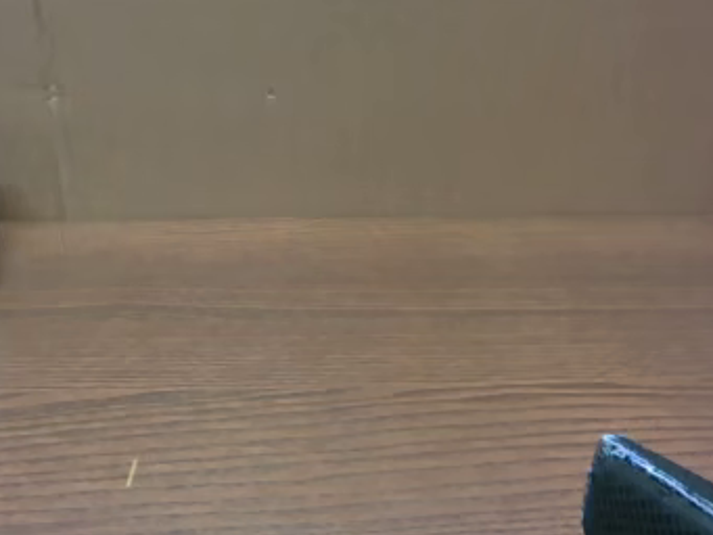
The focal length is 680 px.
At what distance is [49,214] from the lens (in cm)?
61.2

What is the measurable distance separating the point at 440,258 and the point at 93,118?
13.00 inches

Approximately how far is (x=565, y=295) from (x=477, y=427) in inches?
7.23

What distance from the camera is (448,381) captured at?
1.442ft

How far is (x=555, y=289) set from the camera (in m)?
0.56

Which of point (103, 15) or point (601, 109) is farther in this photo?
point (601, 109)

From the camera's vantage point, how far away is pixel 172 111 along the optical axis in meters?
0.59

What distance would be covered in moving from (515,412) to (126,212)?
1.300 ft

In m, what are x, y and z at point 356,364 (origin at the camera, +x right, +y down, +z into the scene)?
(-0.002, 0.062, 0.446)

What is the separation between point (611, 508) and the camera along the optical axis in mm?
96

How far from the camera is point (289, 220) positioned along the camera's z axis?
64.1 cm

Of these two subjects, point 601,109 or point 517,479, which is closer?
point 517,479

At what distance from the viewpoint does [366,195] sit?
65.5 centimetres

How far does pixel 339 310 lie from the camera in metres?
0.51

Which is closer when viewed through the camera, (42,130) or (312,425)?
(312,425)

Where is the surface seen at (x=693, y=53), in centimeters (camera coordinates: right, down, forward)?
(29.6, -19.2, 64.2)

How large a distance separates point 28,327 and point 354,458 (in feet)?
0.81

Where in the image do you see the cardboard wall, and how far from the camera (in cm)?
[427,40], 59.6 cm
